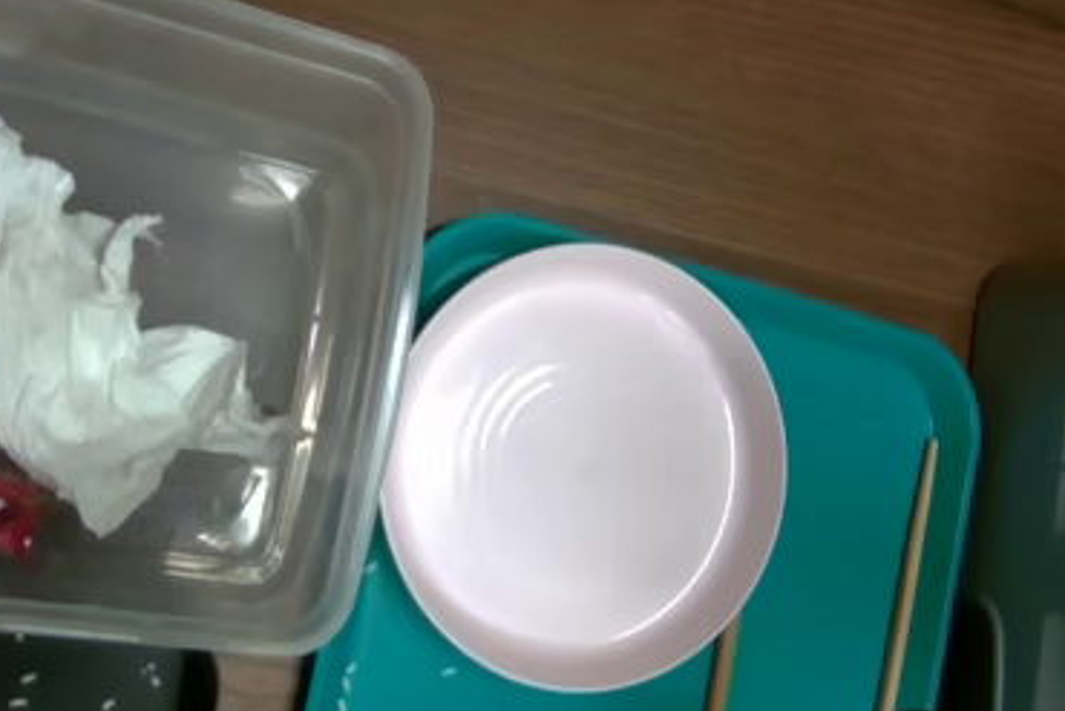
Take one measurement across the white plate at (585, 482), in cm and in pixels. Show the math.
Physical size: about 18.6 cm
Edges: (542, 686), (635, 253)
Apparent size = sqrt((635 - 542)^2 + (686 - 253)^2) = 443 px
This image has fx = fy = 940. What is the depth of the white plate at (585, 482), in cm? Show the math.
Distance = focal length * physical size / apparent size = 940 * 18.6 / 443 = 39.5 cm
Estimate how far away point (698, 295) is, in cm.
40.0
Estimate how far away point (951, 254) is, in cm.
47.2
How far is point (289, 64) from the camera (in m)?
0.284
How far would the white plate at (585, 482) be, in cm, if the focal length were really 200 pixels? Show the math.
Distance = focal length * physical size / apparent size = 200 * 18.6 / 443 = 8.4 cm
